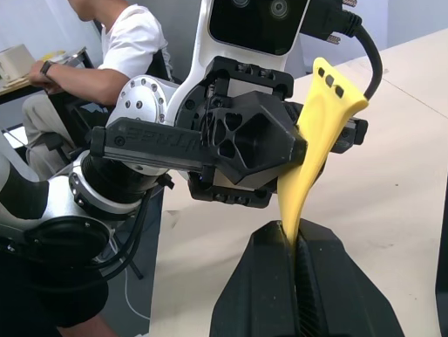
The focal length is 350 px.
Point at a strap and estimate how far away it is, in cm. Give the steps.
Pixel: (313, 135)
Edge pixels: (291, 246), (343, 75)
Size in pixels = √((343 - 291)² + (246 - 75)²) = 179 px
True size ≈ 4.1 cm
Depth = focal length × true size / size in pixels = 350 × 4.1 / 179 = 8.0 cm
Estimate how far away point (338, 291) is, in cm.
6.6
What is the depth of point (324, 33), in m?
0.18
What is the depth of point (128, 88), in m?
0.25
